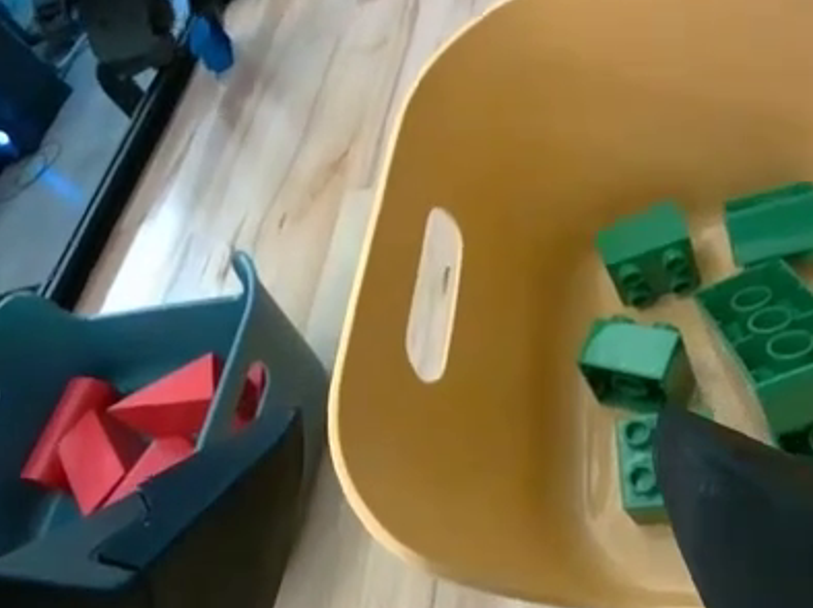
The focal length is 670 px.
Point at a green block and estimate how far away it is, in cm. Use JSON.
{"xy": [644, 246], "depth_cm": 25.0}
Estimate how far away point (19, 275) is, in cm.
247.9
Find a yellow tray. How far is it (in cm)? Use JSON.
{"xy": [694, 75], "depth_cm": 22.8}
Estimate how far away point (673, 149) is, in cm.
25.1
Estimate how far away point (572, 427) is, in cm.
25.5
